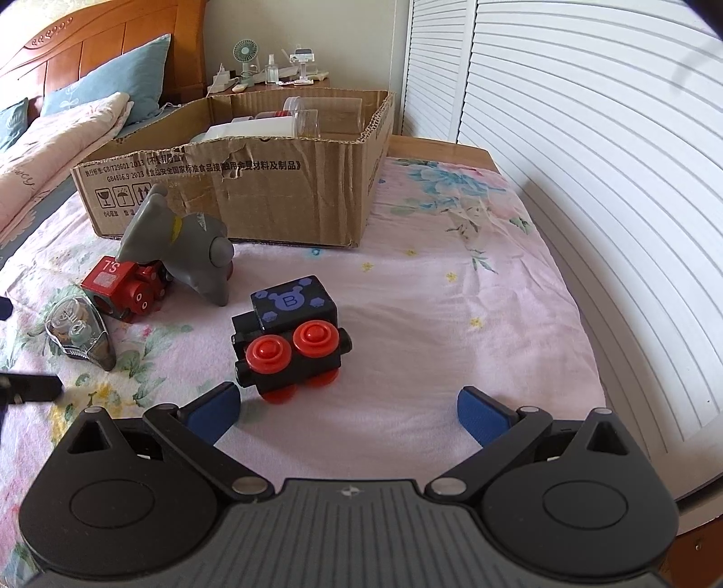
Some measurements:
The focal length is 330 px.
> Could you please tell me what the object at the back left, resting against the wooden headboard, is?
It is a blue pillow.
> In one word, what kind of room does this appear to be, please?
Bedroom
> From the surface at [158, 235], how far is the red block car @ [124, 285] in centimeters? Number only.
4.5
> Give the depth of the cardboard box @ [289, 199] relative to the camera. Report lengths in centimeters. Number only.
20.0
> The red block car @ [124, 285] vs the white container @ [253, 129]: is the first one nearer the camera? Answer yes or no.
yes
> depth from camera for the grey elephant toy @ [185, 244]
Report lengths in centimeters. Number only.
16.6
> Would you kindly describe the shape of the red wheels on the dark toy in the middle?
Round, like short discs
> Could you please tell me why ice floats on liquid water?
Ice floats because it is less dense than liquid water.
